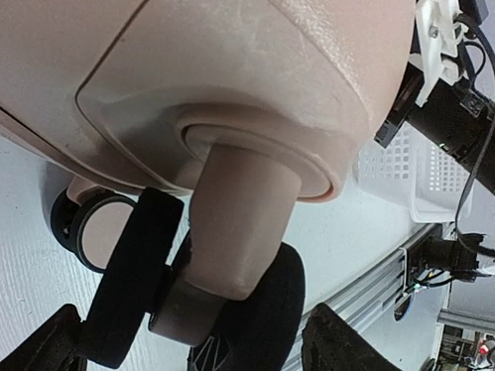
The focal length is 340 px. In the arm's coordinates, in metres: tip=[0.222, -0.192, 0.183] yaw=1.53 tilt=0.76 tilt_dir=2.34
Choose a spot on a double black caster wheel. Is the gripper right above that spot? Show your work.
Double black caster wheel: pixel (217, 315)
Spot straight below the gripper: (195, 325)
Error right in the image ≈ 0.003 m
Error up in the image ≈ 0.005 m
Image right, in the arm's axes = (cos(yaw), sin(yaw)) = (cos(1.53), sin(1.53)) = (0.041, 0.999)
Image up, in the arm's axes = (-sin(yaw), cos(yaw)) = (-0.999, 0.041)
Move = error right × image right + error up × image up = 0.003 × (0.041, 0.999) + 0.005 × (-0.999, 0.041) = (-0.005, 0.003) m
New position = tip + move = (0.222, -0.192) + (-0.005, 0.003) = (0.217, -0.189) m
Distance to move = √((-0.005)² + 0.003²) = 0.006 m
Lined up (within 0.02 m)? 0.006 < 0.02, so yes
